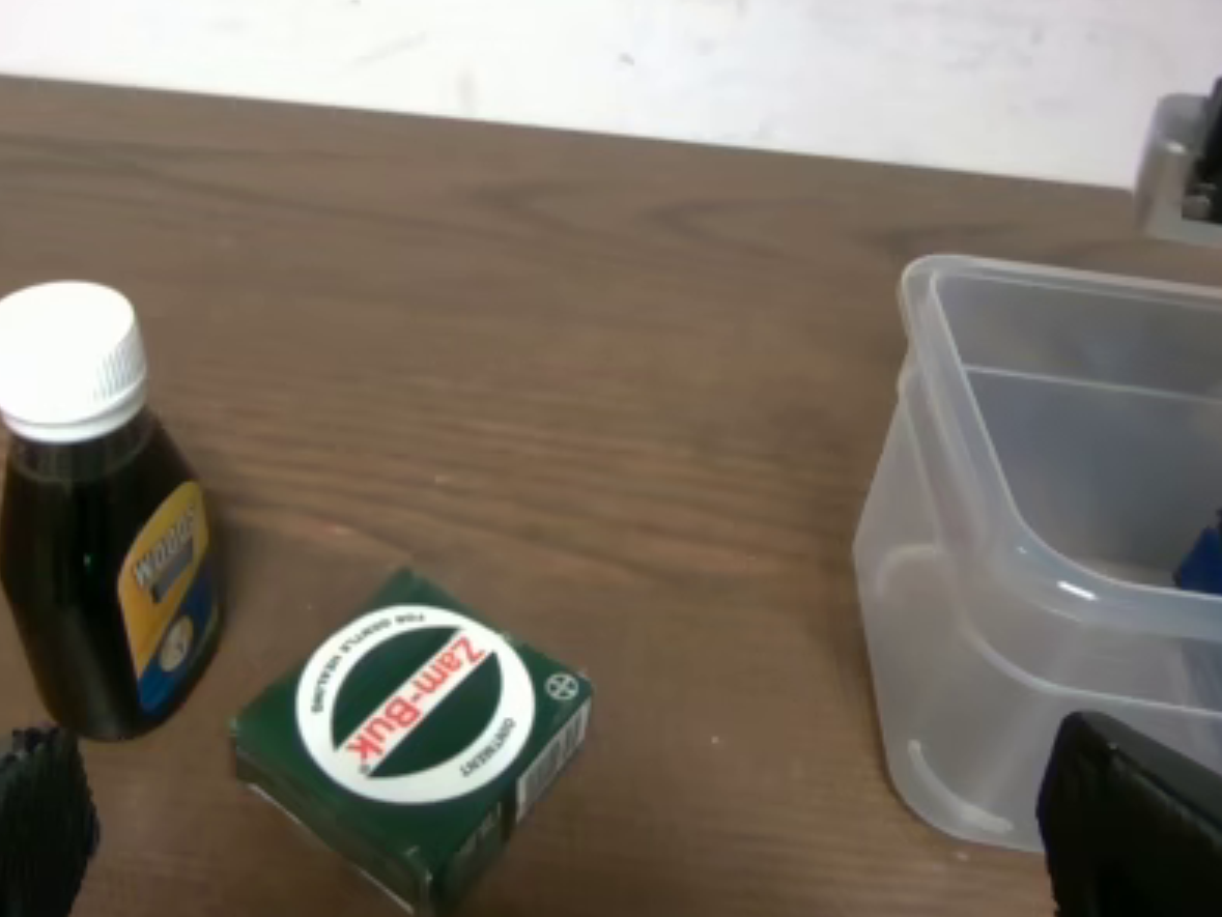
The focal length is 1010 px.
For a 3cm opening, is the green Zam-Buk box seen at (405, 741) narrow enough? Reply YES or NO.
NO

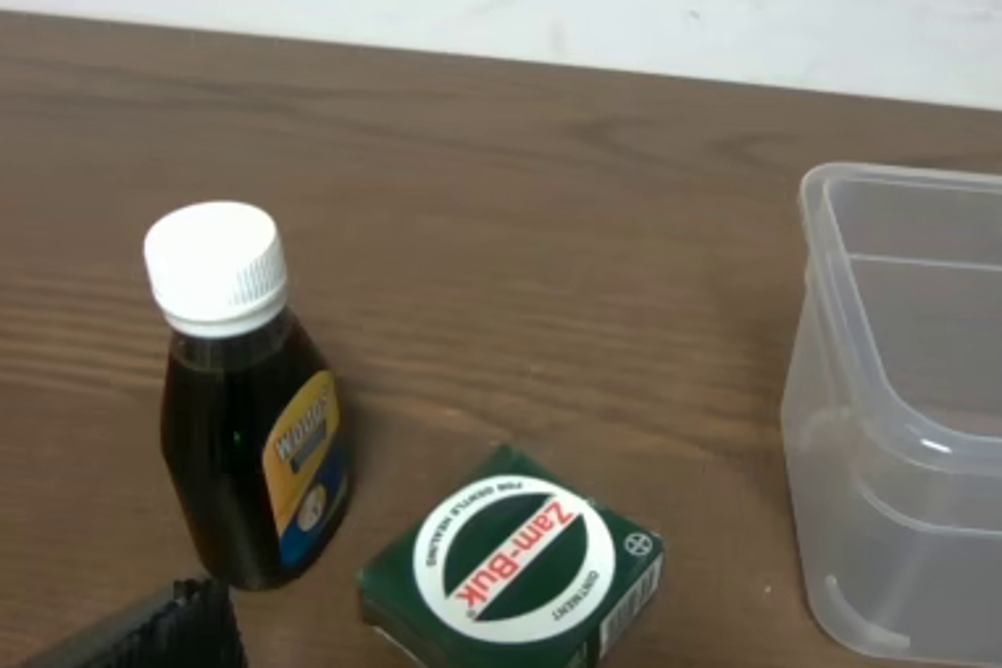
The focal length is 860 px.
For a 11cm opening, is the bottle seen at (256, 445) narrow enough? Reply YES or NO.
YES

